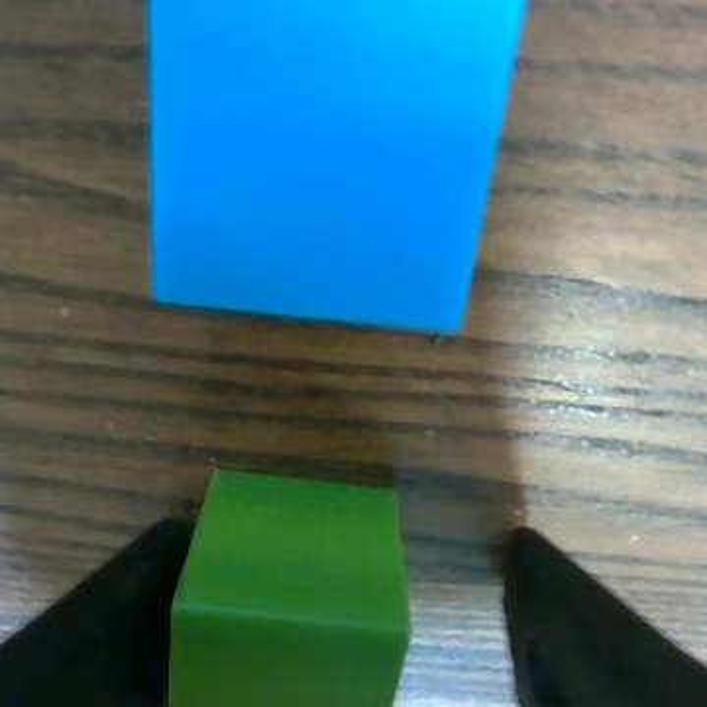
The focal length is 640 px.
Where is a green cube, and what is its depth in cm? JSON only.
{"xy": [289, 578], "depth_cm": 7.4}
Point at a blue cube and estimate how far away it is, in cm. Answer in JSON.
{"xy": [328, 160], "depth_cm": 4.9}
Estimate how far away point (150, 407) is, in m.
0.087
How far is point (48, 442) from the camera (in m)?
0.089
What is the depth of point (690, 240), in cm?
7.8
